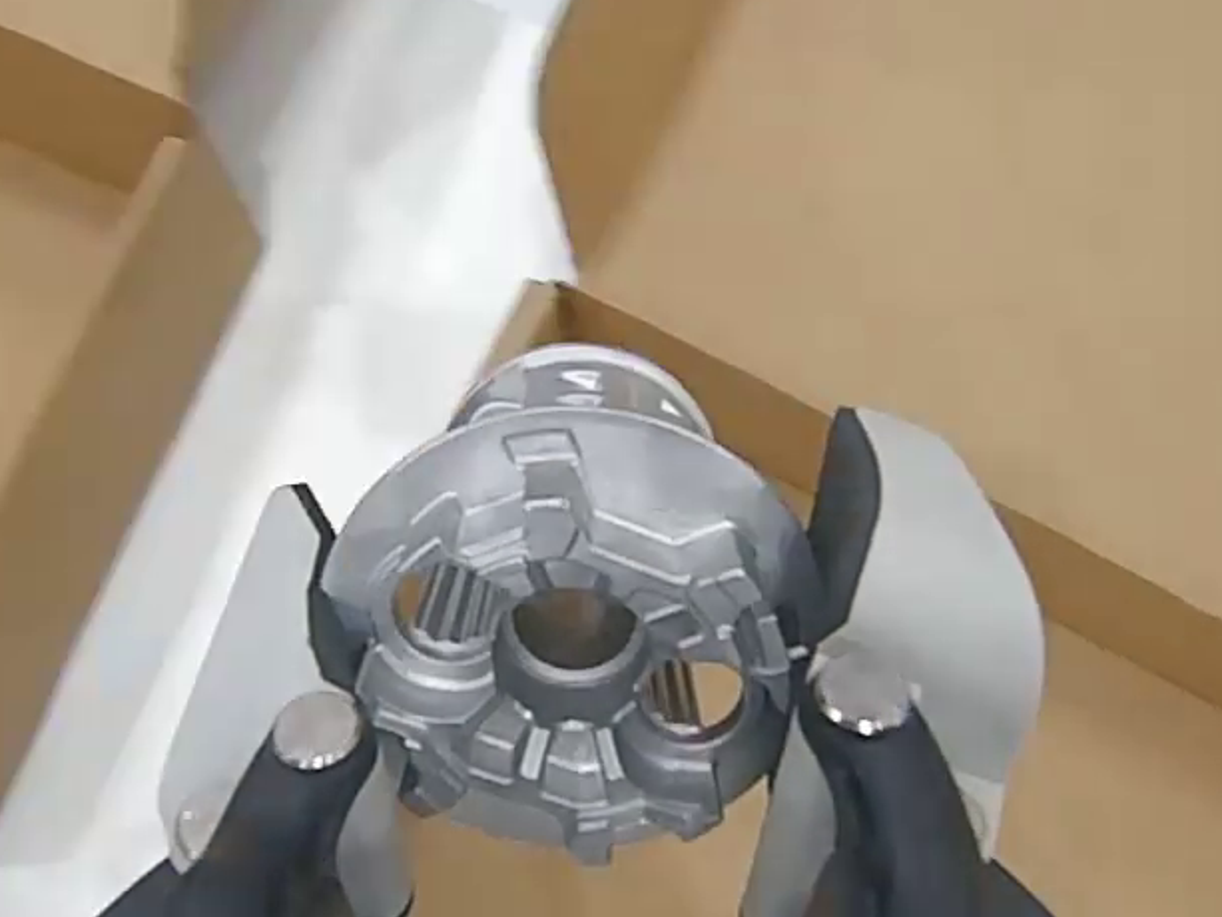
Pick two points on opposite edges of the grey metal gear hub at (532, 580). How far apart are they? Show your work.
Real size ≈ 5.6 cm
Edges: (414, 452), (732, 796)
Apparent size = sqrt((732 - 414)^2 + (796 - 452)^2) = 468 px
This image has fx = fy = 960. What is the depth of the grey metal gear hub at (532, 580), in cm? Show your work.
Depth = focal length * real size / apparent size = 960 * 5.6 / 468 = 11.5 cm
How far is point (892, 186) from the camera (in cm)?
23.8
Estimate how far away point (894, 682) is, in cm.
8.8
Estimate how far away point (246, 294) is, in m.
0.297
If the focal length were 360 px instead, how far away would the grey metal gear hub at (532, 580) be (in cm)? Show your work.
Depth = focal length * real size / apparent size = 360 * 5.6 / 468 = 4.3 cm
